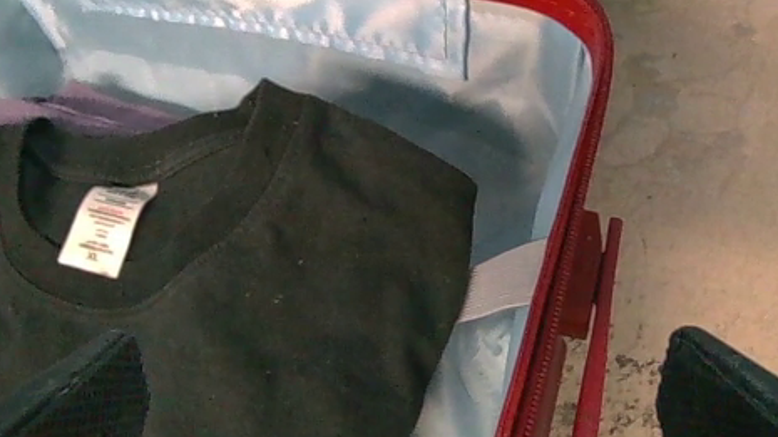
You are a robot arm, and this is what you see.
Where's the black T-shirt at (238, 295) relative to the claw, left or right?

left

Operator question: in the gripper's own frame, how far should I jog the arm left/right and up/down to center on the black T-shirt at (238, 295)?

0.064 meters to the left, 0.103 meters down

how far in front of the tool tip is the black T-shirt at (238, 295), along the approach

0.133 meters

